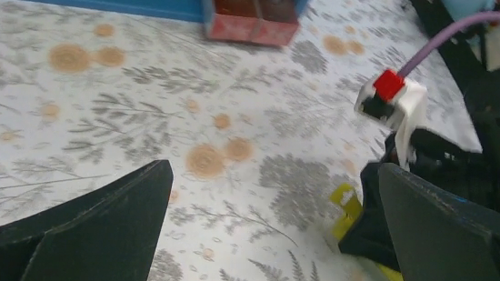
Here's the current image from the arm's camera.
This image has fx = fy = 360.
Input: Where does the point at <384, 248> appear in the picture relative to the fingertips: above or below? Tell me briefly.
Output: In the picture, the point at <384, 248> is below the fingertips.
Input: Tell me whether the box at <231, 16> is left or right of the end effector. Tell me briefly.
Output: left
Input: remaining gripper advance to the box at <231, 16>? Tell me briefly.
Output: Roughly 29.0 centimeters ahead of the tips.
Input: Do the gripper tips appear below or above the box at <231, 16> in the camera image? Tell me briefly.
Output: In the camera image, the gripper tips are below the box at <231, 16>.
